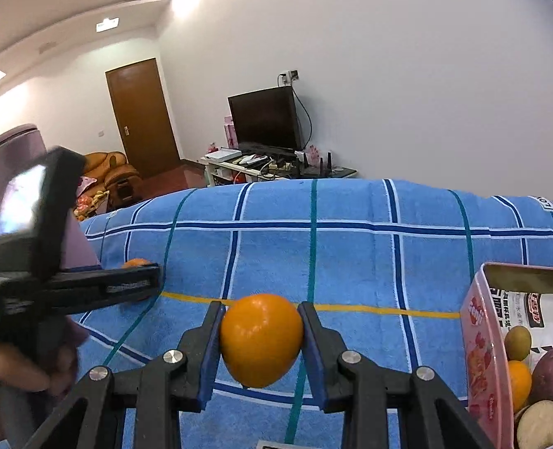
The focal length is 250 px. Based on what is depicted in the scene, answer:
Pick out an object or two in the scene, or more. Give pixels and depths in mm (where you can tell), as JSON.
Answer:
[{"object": "pink open box", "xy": [479, 350]}, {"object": "towel", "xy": [359, 256], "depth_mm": 218}]

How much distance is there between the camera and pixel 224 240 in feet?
0.829

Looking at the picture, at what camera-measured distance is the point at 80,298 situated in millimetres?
102

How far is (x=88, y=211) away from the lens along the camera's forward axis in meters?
1.624

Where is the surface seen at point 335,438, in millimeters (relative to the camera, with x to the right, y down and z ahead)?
(37, 120, 103)

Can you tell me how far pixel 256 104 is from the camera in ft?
5.719

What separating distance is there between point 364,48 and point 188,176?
3133 mm

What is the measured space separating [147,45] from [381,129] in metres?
4.218

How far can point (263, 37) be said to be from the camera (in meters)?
1.543

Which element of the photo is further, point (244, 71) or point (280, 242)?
point (244, 71)

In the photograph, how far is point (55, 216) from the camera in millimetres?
101

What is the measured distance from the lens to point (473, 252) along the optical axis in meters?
0.186

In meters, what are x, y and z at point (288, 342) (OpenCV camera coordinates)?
(0.005, 0.045, 0.090)

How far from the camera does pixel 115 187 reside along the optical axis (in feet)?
8.834

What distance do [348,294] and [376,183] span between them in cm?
11.9

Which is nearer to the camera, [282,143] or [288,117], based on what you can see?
[288,117]

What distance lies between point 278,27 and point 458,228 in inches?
72.13

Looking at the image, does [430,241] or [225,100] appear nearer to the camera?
[430,241]
